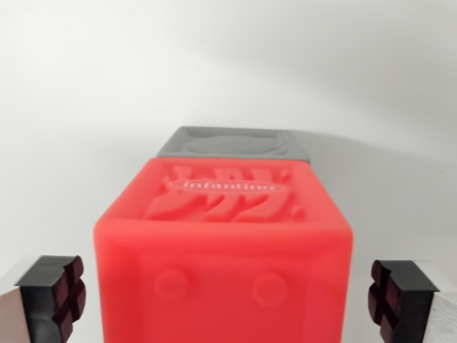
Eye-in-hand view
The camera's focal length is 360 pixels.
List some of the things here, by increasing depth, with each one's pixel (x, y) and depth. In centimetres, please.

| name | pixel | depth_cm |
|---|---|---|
| red toy block | [194, 250] | 7.8 |
| gray toy block | [186, 141] | 15.2 |

